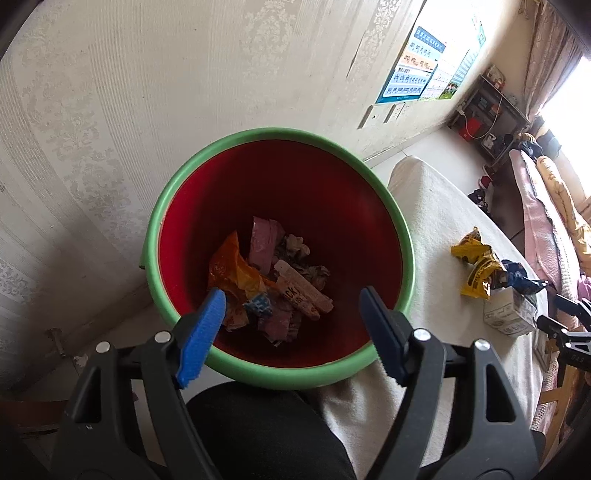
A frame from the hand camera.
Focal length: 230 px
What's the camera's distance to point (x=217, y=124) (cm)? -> Close to 30 centimeters.
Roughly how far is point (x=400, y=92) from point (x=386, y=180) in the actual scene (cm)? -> Somewhere around 47 centimeters.
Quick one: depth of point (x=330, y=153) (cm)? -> 25 centimeters.
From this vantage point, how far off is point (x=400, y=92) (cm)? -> The camera is 59 centimeters from point (x=400, y=92).
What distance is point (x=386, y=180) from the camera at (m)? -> I'd say 1.00 meters.
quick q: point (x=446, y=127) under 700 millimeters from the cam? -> nope
